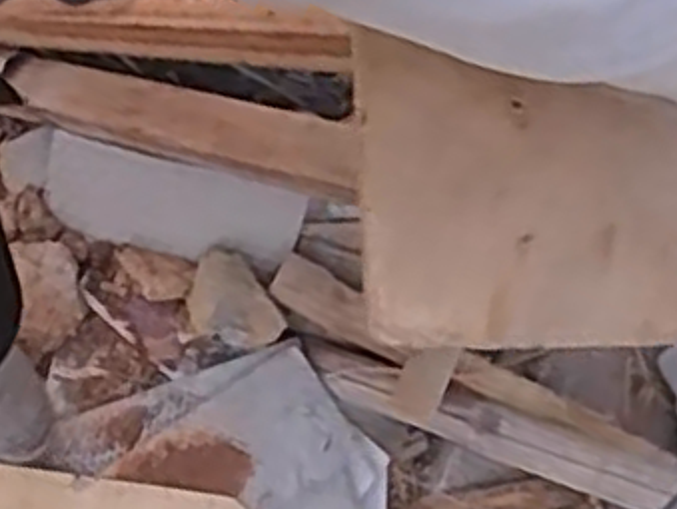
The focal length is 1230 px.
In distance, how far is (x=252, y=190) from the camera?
135.7cm

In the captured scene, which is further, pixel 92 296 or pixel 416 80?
pixel 92 296

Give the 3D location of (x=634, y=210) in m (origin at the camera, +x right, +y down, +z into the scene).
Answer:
(0.099, -0.015, 0.423)

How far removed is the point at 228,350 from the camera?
1402mm

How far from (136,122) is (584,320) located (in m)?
0.873

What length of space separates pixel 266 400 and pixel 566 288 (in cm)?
99.2

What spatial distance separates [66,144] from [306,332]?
348 millimetres

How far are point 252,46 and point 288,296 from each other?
421mm

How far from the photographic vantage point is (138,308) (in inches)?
55.11

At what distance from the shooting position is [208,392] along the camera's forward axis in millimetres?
1388

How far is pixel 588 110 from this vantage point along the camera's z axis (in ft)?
1.405

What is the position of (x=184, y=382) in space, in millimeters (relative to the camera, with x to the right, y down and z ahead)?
(-175, 145, 1390)

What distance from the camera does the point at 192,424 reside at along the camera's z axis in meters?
1.376

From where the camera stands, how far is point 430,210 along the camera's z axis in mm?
413

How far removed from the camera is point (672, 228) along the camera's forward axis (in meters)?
0.424

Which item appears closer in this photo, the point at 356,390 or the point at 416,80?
the point at 416,80

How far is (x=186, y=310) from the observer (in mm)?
1393

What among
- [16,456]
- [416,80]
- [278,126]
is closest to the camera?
[416,80]

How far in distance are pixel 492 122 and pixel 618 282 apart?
0.220ft

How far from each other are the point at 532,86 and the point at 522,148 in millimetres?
22

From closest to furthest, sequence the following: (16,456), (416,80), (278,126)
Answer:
(416,80), (278,126), (16,456)

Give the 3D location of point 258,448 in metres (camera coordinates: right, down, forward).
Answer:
(-0.089, 0.214, 1.372)

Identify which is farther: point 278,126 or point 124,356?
point 124,356
